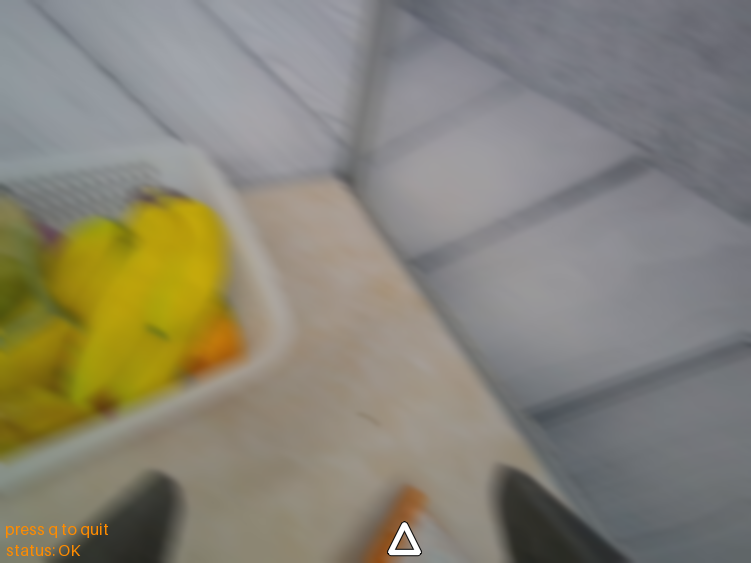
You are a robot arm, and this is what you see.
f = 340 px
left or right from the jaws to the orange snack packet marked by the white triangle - Right
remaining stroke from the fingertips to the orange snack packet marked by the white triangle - 3.1 in
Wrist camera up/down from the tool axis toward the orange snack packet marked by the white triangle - Down
